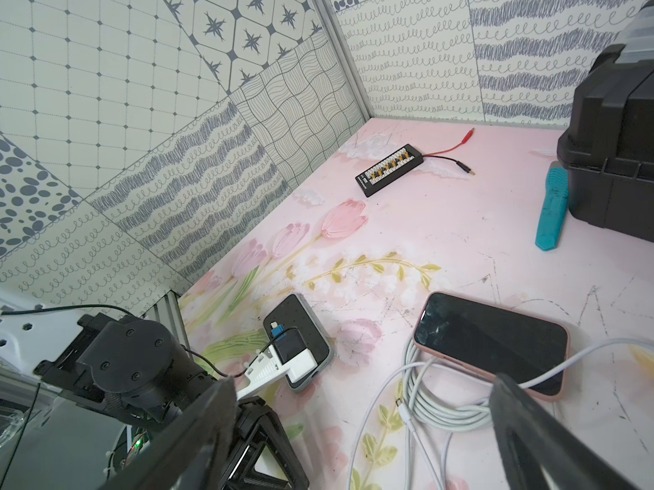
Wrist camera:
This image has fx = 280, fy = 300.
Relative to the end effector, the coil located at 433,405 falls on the right.
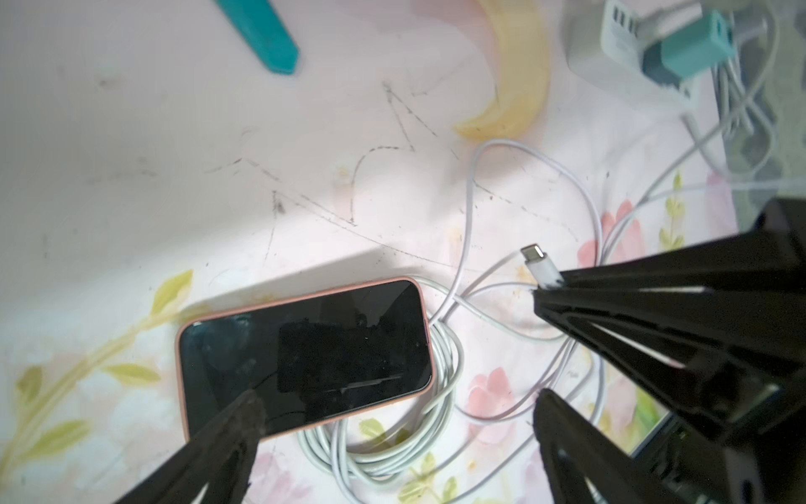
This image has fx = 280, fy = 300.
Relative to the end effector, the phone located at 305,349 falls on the left.
